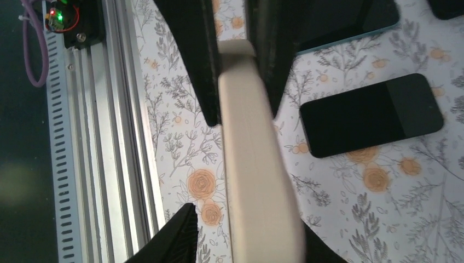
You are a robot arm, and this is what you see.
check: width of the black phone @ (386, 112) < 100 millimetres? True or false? true
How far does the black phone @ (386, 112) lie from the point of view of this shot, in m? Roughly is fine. About 0.27 metres.
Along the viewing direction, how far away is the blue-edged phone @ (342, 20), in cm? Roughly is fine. The camera is 30 centimetres from the blue-edged phone @ (342, 20).
